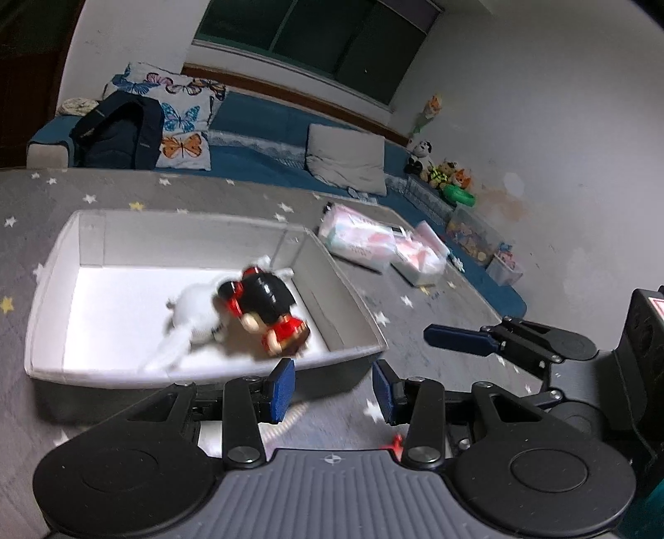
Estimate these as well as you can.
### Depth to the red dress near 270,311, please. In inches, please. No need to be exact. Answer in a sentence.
The scene depth at the red dress near 270,311 is 10 inches.

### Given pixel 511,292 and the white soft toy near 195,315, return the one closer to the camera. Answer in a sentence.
Looking at pixel 511,292 and the white soft toy near 195,315, what sits nearer the lens is the white soft toy near 195,315.

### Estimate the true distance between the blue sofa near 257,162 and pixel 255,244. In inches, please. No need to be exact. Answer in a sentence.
The distance of the blue sofa near 257,162 from pixel 255,244 is about 58 inches.

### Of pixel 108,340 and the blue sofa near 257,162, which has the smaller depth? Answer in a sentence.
Of pixel 108,340 and the blue sofa near 257,162, the lower depth value goes to pixel 108,340.

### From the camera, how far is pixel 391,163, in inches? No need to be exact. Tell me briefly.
Pixel 391,163 is at a depth of 87 inches.

